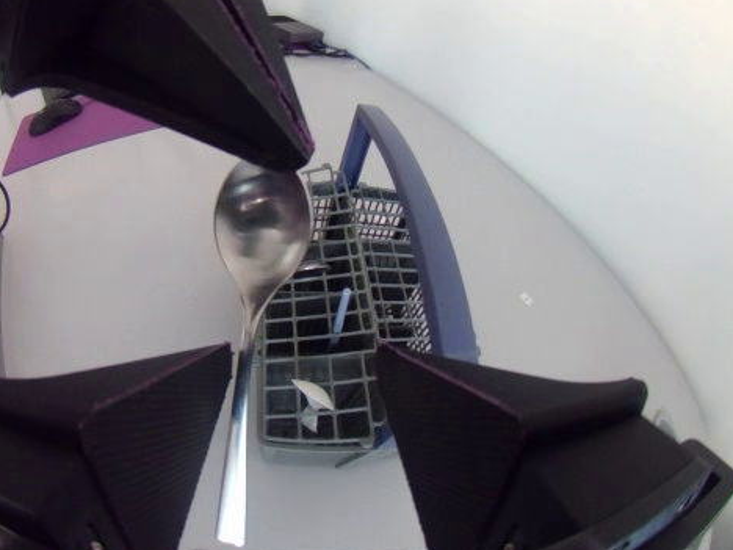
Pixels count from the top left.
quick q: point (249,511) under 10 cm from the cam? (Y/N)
N
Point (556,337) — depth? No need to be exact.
Approximately 44 cm
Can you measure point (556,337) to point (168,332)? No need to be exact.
Approximately 47 cm
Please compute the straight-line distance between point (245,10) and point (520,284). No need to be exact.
Approximately 49 cm
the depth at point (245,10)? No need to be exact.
Approximately 7 cm
